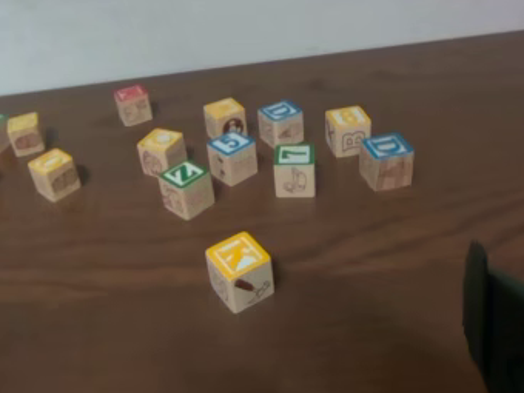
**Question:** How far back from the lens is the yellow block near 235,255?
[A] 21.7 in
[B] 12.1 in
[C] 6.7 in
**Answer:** B

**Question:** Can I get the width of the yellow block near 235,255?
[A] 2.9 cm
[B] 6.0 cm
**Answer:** A

